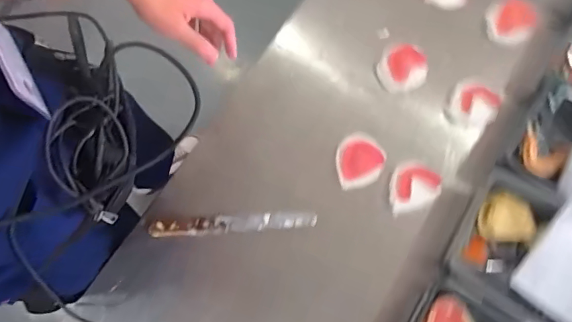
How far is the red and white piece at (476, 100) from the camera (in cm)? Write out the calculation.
Edge pixels: (449, 94), (494, 116)
Real size across the view ≈ 7.9 cm
Size in pixels = √((494 − 449)² + (116 − 94)²) = 50 px
Focal length ≈ 470 px
Depth = focal length × real size / size in pixels = 470 × 7.9 / 50 = 74.3 cm
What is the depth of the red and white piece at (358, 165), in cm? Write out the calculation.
Edge pixels: (359, 133), (359, 188)
Real size across the view ≈ 8.4 cm
Size in pixels = 188 − 133 = 55 px
Depth = focal length × real size / size in pixels = 470 × 8.4 / 55 = 71.8 cm
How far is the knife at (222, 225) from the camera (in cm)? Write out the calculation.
Edge pixels: (147, 228), (317, 218)
Real size across the view ≈ 25.4 cm
Size in pixels = √((317 − 147)² + (228 − 218)²) = 170 px
Depth = focal length × real size / size in pixels = 470 × 25.4 / 170 = 70.2 cm
